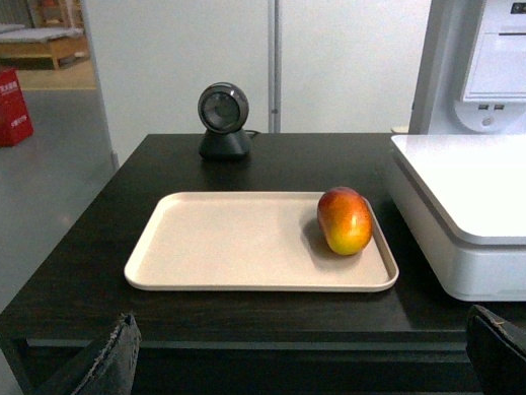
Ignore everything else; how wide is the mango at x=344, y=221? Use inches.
Roughly 2.4 inches.
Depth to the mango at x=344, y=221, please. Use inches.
18.2 inches from the camera.
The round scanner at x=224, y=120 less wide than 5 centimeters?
No
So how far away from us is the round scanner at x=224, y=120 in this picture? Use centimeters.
Estimated at 73.3 centimeters.
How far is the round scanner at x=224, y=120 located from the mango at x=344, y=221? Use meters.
I get 0.366 meters.
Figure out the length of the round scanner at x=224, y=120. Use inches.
About 5.2 inches.
